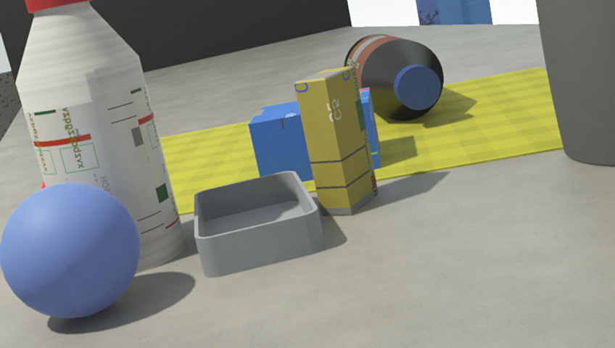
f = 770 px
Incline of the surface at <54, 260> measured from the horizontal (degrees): 77°
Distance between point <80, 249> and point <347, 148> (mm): 145 mm
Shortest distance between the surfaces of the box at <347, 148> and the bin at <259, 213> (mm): 6 mm
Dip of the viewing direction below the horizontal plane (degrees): 14°
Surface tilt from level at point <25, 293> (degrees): 77°
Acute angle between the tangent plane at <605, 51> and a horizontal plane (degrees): 87°
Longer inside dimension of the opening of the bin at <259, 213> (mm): 87 mm
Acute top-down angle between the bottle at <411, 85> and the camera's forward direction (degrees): 3°
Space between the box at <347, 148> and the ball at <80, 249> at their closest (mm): 97 mm
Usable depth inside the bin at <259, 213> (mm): 17 mm
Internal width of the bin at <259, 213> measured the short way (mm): 53 mm
